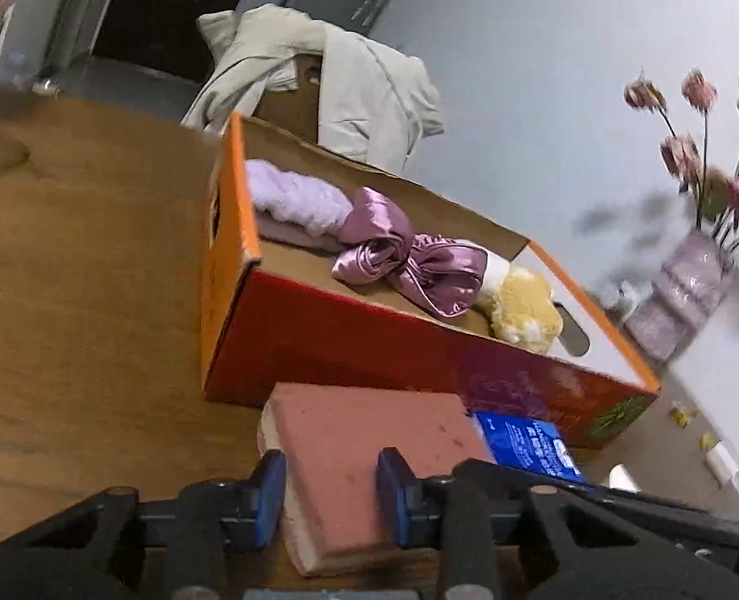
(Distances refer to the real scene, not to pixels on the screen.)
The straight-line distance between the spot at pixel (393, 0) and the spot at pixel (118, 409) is 298 centimetres.
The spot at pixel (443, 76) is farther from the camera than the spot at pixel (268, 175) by 147 centimetres.
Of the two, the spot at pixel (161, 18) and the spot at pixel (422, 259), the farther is the spot at pixel (161, 18).
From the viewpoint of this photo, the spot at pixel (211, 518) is 8 centimetres away.
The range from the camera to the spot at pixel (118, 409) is 16 centimetres.
